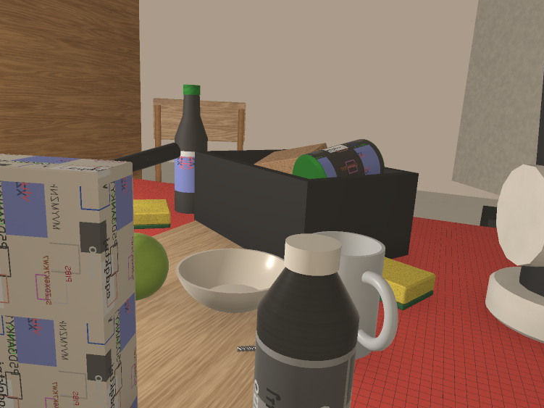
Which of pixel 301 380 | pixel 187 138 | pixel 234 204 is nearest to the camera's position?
pixel 301 380

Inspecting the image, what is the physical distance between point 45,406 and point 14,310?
0.186ft

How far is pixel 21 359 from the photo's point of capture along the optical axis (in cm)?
22.0

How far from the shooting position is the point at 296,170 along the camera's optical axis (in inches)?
22.37

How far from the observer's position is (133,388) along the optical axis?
25.9 cm

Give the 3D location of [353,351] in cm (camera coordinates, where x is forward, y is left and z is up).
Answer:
(22.3, -4.3, -7.8)

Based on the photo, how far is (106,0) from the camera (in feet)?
5.680

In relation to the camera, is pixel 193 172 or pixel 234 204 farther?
pixel 193 172

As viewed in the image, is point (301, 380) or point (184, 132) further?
point (184, 132)

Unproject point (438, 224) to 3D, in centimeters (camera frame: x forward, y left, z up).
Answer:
(79.3, -31.4, -3.8)

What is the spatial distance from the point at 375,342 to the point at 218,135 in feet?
5.659

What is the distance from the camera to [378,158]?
0.571 m

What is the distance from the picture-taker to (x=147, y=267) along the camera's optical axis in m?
0.402

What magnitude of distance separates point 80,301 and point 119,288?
0.075ft

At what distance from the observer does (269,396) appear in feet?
0.731

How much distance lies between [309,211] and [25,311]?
321mm

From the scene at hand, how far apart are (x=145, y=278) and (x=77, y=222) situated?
21.2cm

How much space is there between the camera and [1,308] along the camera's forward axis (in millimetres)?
214

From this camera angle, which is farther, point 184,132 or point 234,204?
point 184,132

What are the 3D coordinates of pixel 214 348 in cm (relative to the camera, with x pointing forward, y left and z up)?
(35.1, 4.8, -12.1)

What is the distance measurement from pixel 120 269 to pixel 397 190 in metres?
0.424

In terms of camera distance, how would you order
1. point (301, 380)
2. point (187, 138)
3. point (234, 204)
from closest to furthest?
1. point (301, 380)
2. point (234, 204)
3. point (187, 138)

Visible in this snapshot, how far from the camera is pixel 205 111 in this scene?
1.923 m
